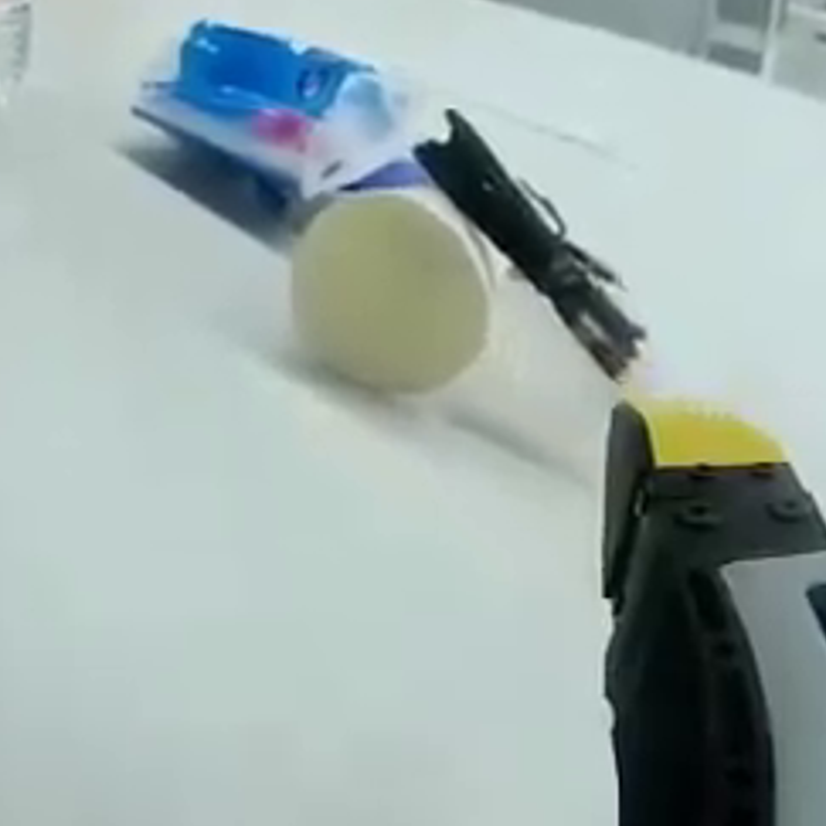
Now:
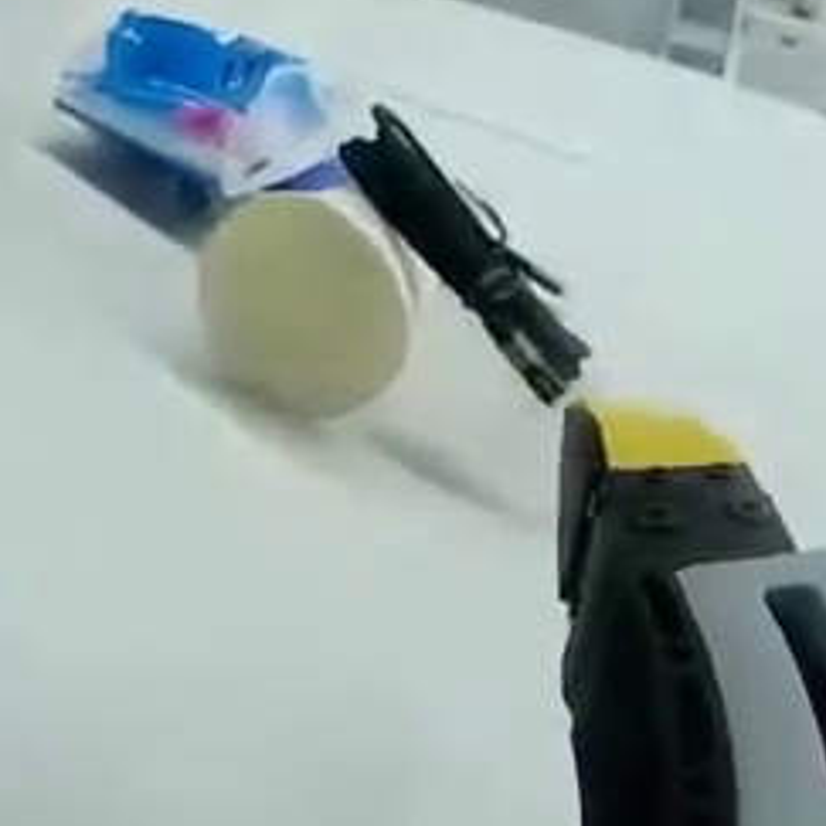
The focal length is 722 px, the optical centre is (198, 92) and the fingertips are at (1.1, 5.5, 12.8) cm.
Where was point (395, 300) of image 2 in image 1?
[476, 288]
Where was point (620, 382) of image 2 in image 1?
[667, 378]
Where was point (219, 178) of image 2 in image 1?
[299, 180]
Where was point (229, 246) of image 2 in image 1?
[318, 244]
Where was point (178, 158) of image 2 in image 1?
[258, 161]
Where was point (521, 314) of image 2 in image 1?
[585, 298]
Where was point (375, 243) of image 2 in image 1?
[459, 237]
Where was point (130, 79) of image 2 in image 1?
[206, 88]
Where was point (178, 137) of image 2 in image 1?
[258, 142]
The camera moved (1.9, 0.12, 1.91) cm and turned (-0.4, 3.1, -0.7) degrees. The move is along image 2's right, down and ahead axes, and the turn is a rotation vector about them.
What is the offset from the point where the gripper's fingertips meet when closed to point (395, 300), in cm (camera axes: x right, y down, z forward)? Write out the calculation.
In image 1: (476, 288)
Lens distortion: too large to triangulate
Depth ≈ 19.7 cm
Right of the camera ≈ 5.7 cm
Down from the camera ≈ 6.0 cm
Offset = (right, down, depth) − fingertips = (5.7, 6.0, 19.7) − (1.1, 5.5, 12.8) = (4.6, 0.5, 6.9) cm
Would the fingertips close on that exact spot? no
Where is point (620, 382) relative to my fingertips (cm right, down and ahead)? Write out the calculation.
In image 1: (667, 378)
Lens distortion: too large to triangulate
Depth ≈ 23.5 cm
Right of the camera ≈ 16.8 cm
Down from the camera ≈ 11.6 cm
Offset = (right, down, depth) − fingertips = (16.8, 11.6, 23.5) − (1.1, 5.5, 12.8) = (15.7, 6.1, 10.7) cm
Would the fingertips close on that exact spot? no
